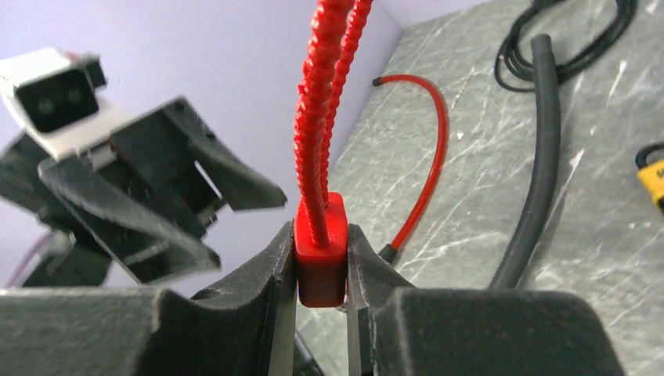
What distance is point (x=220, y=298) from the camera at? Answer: 6.8 centimeters.
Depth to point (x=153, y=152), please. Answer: 24.8 centimeters.
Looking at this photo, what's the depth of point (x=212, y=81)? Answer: 67.4 centimeters.
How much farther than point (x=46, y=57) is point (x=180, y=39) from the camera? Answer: 42.0 centimeters.
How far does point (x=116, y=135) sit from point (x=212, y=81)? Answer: 48.4 centimeters.
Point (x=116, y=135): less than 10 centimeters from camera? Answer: No.
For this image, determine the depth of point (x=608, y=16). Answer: 41.5 centimeters.
